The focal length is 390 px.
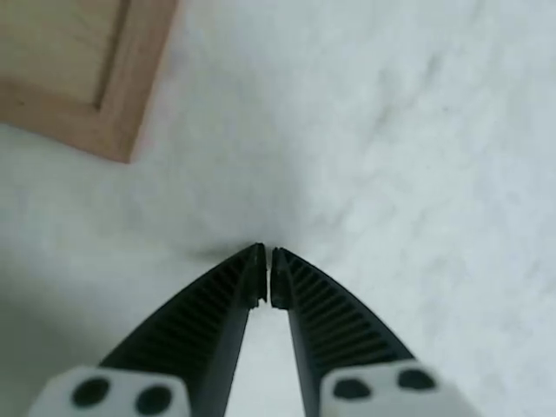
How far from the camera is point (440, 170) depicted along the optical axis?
0.116 metres

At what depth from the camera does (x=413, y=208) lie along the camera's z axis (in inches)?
4.69

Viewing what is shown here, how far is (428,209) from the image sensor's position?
119 millimetres

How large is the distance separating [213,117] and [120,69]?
0.085 ft

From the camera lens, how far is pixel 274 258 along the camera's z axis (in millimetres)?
117

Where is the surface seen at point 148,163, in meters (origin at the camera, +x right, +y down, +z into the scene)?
(-0.035, -0.011, 0.111)

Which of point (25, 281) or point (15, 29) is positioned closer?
point (15, 29)

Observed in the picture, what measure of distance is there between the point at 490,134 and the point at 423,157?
0.78 inches

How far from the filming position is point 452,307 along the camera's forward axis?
12.9cm

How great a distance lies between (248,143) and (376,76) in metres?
0.040

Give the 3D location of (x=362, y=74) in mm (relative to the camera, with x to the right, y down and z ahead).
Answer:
(24, -35, 108)

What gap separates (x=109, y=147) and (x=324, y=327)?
2.78 inches

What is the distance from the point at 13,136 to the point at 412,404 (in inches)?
4.51

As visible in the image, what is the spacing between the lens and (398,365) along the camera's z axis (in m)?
0.075

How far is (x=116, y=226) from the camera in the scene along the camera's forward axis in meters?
0.116

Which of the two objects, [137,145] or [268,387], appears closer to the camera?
[137,145]

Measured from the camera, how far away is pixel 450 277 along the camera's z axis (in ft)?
0.413

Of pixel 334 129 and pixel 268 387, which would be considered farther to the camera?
pixel 268 387

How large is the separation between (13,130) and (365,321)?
104mm

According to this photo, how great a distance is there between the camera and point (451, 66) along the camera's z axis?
0.355 feet

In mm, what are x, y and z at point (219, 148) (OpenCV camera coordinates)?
(-15, -15, 111)
